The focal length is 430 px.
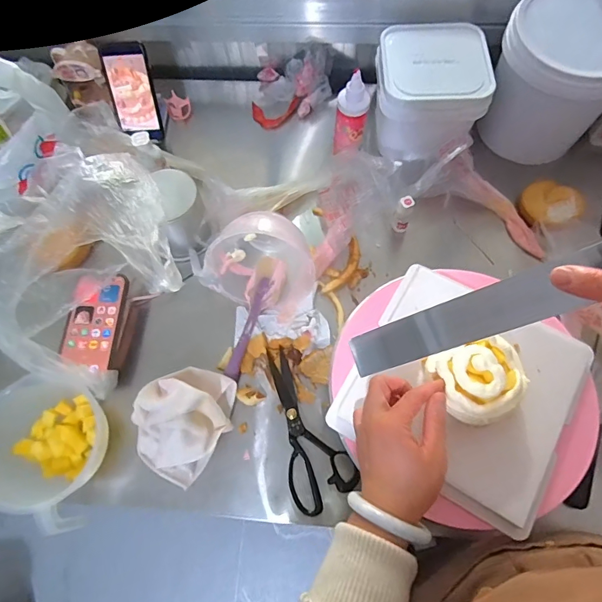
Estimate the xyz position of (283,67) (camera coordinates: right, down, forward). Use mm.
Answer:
(-34, -460, 848)

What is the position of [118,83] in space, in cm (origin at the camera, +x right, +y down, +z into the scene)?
(-31.3, -37.3, 73.9)

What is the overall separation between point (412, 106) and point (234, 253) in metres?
0.36

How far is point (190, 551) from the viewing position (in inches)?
46.90

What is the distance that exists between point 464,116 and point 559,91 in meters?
0.13

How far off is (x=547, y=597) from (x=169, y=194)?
62.4 centimetres

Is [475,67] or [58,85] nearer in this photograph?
[475,67]

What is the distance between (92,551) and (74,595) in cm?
12.9

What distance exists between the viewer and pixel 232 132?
0.92 metres

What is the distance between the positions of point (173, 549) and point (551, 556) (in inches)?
42.70

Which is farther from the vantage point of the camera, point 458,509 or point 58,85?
point 58,85

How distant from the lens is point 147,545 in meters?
1.18

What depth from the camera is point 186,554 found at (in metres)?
1.19

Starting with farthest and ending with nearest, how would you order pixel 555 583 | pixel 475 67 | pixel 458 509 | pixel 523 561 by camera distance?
pixel 475 67 → pixel 458 509 → pixel 523 561 → pixel 555 583

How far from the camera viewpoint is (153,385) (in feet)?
1.91

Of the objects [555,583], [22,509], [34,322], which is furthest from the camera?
[34,322]

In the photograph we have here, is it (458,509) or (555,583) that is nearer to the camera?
(555,583)

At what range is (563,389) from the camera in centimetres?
47.5

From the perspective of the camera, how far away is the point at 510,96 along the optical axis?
679 mm

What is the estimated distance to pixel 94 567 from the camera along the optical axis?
1.16 meters

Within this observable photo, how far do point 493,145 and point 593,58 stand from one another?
186mm

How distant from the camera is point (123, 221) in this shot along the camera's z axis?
530 millimetres

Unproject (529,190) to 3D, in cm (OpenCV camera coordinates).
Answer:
(37.9, -18.3, 71.3)
